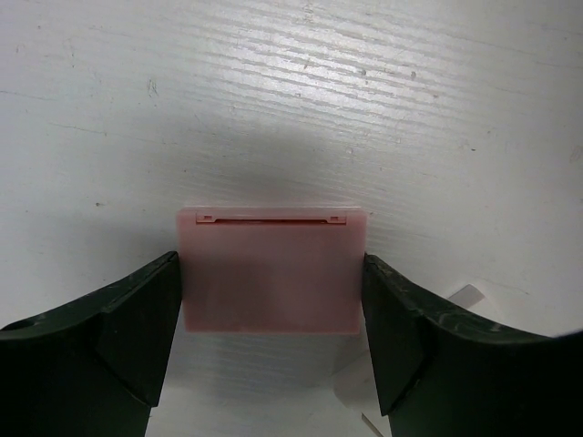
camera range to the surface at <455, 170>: 141 millimeters
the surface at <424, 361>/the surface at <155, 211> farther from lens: the surface at <155, 211>
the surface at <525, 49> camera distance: 130 millimeters
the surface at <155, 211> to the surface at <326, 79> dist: 85 millimeters
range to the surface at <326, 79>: 133 millimeters
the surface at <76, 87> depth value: 133 millimeters
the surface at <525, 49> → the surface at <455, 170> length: 49 millimeters
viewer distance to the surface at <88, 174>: 141 millimeters
